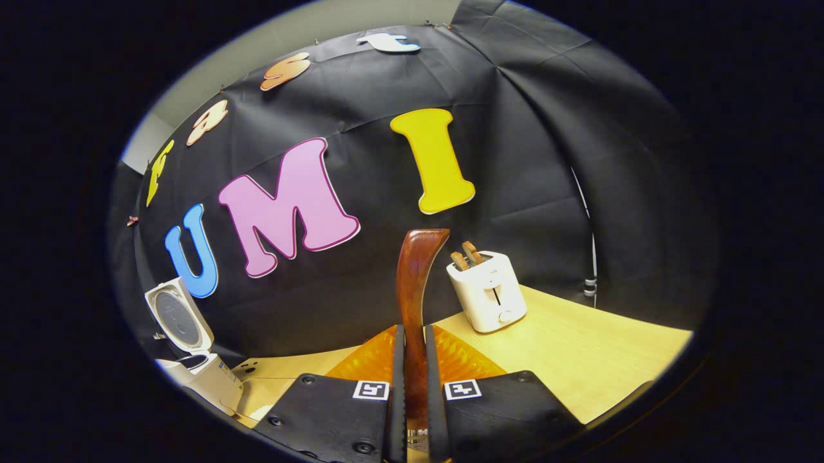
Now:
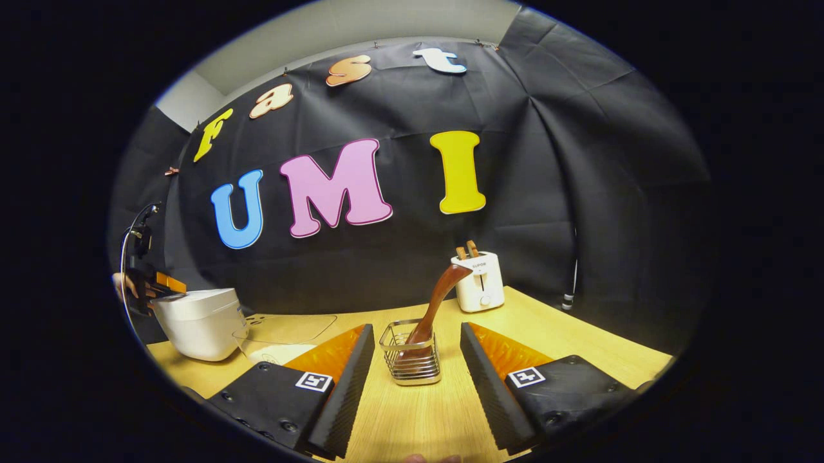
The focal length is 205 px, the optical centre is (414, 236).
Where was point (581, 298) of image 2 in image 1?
[607, 282]
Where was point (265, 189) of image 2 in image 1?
[209, 225]
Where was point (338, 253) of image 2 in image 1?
[308, 287]
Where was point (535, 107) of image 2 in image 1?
[507, 76]
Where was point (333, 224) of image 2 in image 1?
[291, 254]
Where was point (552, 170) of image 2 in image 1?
[543, 142]
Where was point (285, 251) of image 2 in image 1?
[249, 293]
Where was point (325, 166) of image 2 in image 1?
[266, 183]
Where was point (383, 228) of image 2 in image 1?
[353, 248]
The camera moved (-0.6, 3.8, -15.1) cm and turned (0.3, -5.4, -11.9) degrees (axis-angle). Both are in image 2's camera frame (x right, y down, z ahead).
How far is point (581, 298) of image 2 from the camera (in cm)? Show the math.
Match in image 1: (607, 282)
Lens distortion: too large to triangulate
Estimated depth ≈ 49.4 cm
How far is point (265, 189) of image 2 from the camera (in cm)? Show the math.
Match in image 1: (209, 225)
Lens distortion: too large to triangulate
Estimated depth ≈ 59.8 cm
